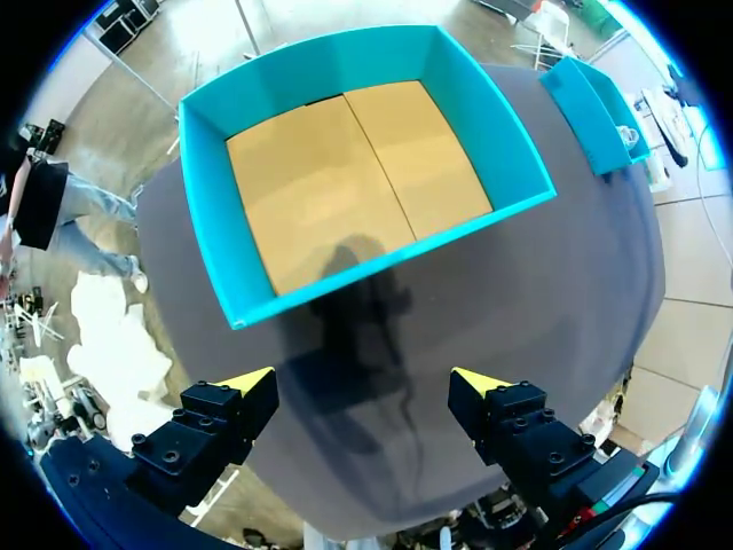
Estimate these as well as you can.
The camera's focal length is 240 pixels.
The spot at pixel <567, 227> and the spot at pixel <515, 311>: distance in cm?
~22.3 cm.
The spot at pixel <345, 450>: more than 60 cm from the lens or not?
No.
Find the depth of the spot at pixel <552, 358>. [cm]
~36.5 cm.
